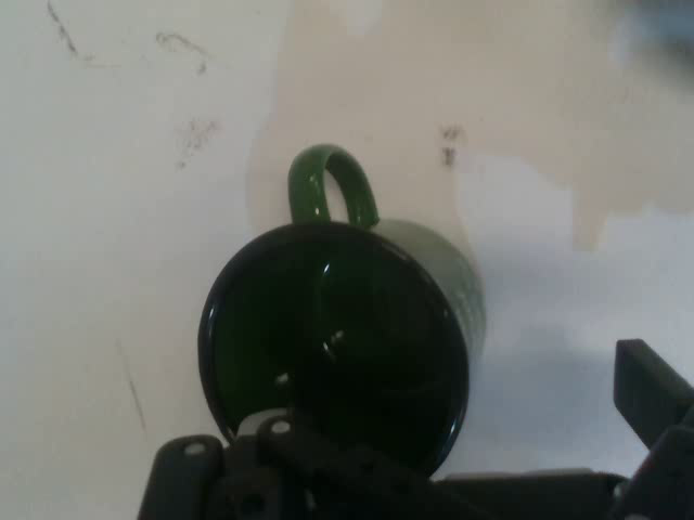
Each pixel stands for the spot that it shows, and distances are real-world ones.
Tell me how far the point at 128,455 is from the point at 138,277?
0.302 ft

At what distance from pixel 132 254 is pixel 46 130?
2.89 inches

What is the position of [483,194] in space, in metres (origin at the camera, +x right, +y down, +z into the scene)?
(0.052, -0.025, 0.254)

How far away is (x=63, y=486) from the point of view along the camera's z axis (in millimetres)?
349

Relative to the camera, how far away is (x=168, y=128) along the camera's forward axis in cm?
29.5

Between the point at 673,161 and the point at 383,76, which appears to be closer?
the point at 673,161

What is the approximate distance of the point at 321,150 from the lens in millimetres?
223

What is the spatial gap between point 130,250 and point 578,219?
0.657 ft

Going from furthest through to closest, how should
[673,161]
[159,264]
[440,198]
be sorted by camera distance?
[159,264], [440,198], [673,161]

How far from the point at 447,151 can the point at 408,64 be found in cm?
3.7

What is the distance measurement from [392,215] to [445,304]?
84mm

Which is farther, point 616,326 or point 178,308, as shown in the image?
point 178,308

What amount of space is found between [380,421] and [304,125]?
0.409 feet

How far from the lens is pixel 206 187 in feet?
0.962

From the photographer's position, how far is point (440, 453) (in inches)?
7.61

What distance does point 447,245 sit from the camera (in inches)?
10.00

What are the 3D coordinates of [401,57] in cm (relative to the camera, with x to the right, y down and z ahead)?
(2.1, -7.8, 25.6)

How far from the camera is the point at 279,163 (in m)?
0.280

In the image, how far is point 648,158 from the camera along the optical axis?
233 mm

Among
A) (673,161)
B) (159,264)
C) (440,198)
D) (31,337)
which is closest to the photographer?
(673,161)

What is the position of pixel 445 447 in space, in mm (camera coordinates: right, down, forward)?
(28, 56, 193)

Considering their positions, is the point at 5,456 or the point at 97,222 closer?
the point at 97,222

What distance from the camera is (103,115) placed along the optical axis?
12.00 inches
